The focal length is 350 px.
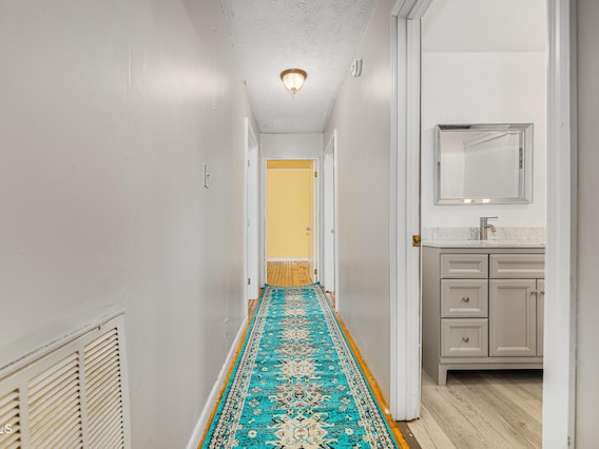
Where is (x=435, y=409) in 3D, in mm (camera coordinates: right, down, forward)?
(720, 984, 1848)

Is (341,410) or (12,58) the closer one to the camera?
(12,58)

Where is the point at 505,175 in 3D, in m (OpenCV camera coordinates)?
(1.57, -0.38, 2.66)

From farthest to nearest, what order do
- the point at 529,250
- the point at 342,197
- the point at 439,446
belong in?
the point at 342,197, the point at 529,250, the point at 439,446

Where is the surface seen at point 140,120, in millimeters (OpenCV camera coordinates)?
(-449, -294, 969)

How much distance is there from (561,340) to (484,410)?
1.42 m

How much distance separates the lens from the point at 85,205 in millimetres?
700

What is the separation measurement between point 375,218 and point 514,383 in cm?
133

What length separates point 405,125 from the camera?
170cm

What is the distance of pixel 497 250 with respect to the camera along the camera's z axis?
7.04 feet

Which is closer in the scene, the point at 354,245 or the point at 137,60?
the point at 137,60

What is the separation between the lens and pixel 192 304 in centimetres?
148

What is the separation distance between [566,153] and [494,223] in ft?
7.21

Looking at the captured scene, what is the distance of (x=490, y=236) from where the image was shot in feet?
8.67

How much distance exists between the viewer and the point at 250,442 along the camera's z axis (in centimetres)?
152

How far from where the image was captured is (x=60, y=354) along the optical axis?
576 mm

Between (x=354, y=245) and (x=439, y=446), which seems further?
(x=354, y=245)

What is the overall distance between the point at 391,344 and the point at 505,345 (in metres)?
0.91

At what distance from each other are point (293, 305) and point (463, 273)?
226cm

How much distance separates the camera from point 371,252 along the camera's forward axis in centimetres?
222

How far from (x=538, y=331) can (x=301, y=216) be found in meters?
6.53

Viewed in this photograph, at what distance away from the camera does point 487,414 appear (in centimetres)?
179

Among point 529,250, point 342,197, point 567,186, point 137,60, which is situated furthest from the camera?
point 342,197
